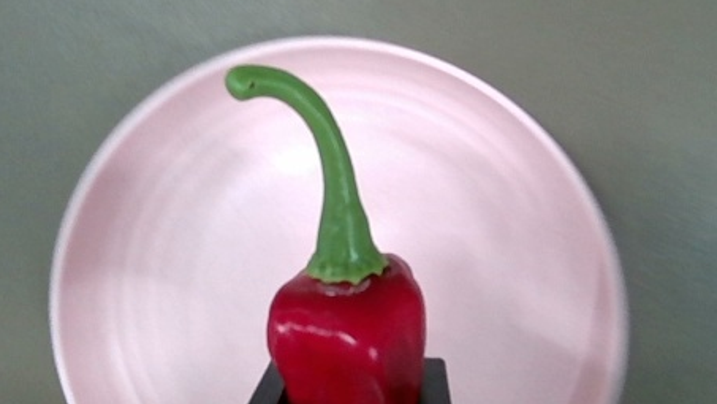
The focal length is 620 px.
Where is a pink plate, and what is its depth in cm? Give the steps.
Pixel: (190, 221)
Opposite edges: (57, 246), (613, 248)
Size in the image = √((613 − 57)² + (248 − 246)²) = 556 px
True size ≈ 18.7 cm
Distance = focal length × true size ÷ size in the image = 620 × 18.7 ÷ 556 = 20.9 cm
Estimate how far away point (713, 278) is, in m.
0.23
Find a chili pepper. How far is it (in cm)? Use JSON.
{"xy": [345, 327], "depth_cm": 12.4}
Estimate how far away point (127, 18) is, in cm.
22.5
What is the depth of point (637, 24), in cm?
21.7
